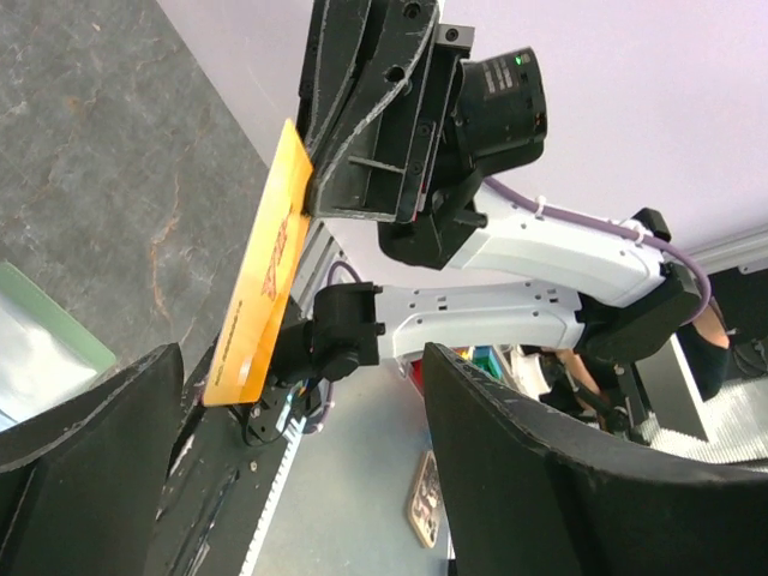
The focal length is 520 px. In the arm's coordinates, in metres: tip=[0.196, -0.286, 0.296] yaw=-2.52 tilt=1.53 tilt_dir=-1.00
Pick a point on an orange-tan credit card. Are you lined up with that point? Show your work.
Orange-tan credit card: at (249, 335)
Going straight down, the gripper lands at: (241, 378)
Gap right in the image ≈ -0.005 m
Gap up in the image ≈ 0.011 m
Image right, in the arm's axes = (cos(yaw), sin(yaw)) = (cos(-2.52), sin(-2.52)) = (-0.813, -0.582)
Image up, in the arm's axes = (-sin(yaw), cos(yaw)) = (0.582, -0.813)
Move = gap right * image right + gap up * image up = -0.005 * (-0.813, -0.582) + 0.011 * (0.582, -0.813) = (0.010, -0.006) m
Target = tip + move = (0.196, -0.286) + (0.010, -0.006) = (0.206, -0.292) m
Distance to move = sqrt(0.010^2 + (-0.006)^2) = 0.012 m
Lined up (within 0.02 m)? 0.012 < 0.02, so yes
